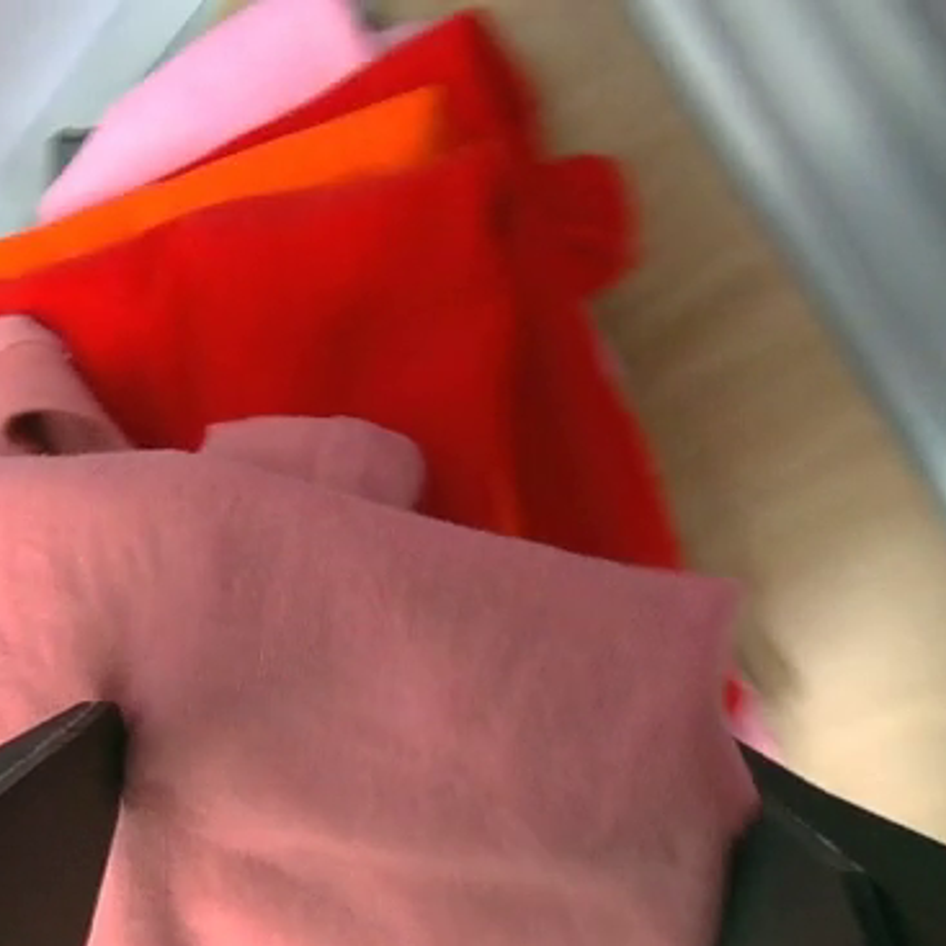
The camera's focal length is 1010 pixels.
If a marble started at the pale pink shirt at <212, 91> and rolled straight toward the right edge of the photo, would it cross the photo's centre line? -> yes
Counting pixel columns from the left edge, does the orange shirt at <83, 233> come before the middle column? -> yes
